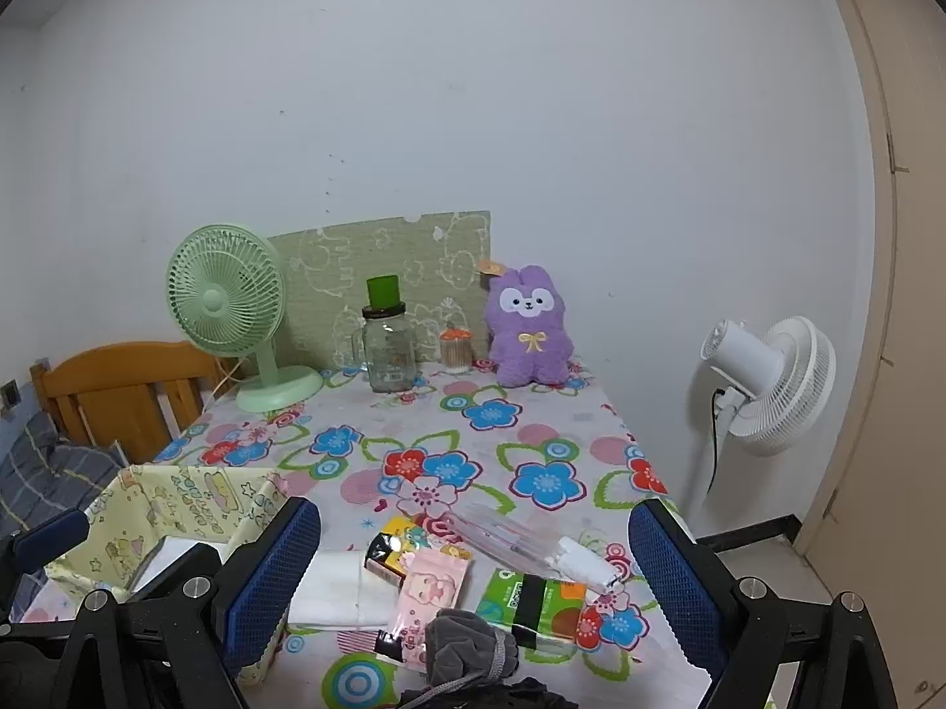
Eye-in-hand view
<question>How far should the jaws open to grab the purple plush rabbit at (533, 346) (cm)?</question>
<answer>12.0 cm</answer>
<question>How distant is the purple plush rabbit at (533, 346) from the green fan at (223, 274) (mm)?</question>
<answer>489 mm</answer>
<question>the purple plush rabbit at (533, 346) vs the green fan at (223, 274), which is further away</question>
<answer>the purple plush rabbit</answer>
